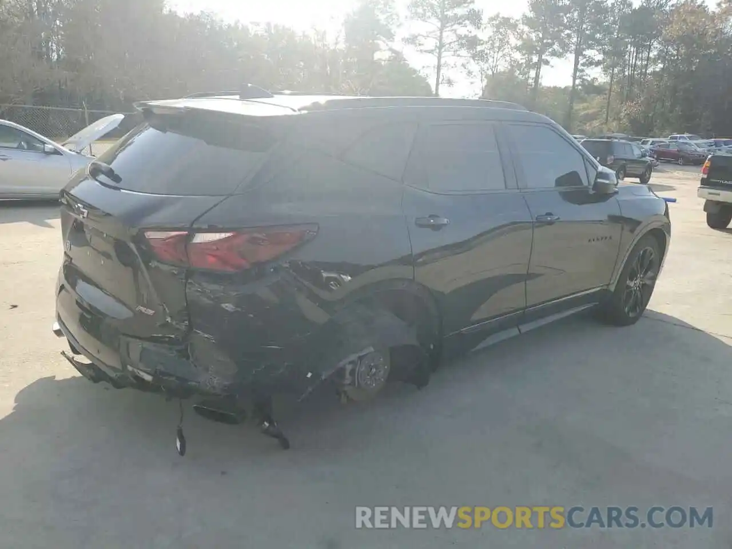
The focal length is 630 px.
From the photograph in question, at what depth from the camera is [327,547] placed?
2.61 m

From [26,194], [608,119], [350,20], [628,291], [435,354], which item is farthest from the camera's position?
[608,119]

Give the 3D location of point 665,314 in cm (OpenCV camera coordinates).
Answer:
(281, 38, 588)

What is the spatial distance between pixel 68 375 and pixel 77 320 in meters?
0.92

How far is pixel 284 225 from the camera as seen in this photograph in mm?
2828

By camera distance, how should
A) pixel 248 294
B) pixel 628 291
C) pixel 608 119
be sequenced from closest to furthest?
pixel 248 294 → pixel 628 291 → pixel 608 119

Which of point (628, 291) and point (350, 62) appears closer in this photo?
point (628, 291)

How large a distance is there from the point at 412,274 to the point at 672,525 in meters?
1.71

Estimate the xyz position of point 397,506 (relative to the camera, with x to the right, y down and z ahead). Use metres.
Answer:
(0.15, 1.07, 2.88)

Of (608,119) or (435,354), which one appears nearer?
(435,354)

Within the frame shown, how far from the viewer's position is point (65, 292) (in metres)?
3.44

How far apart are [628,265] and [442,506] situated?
3.24m

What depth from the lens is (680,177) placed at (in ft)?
90.4

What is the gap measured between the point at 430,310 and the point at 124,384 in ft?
5.50

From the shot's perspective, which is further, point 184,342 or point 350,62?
point 350,62

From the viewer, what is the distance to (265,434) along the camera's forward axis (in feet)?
10.4

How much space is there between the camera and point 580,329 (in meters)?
5.40

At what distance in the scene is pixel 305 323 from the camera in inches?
115

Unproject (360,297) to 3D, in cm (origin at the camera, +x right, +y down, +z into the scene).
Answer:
(-3, 11, 317)

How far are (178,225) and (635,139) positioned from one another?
44.7m

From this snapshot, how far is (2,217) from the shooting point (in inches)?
372

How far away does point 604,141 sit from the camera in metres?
22.7

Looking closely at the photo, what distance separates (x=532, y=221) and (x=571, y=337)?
1.47 meters
